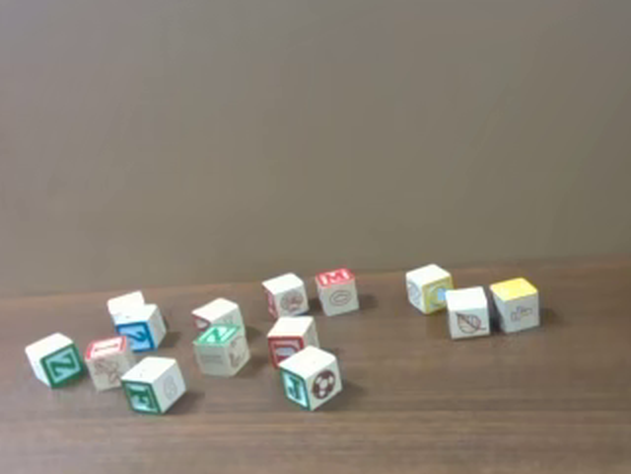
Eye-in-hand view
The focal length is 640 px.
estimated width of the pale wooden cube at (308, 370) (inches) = 2
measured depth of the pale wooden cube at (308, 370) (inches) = 17
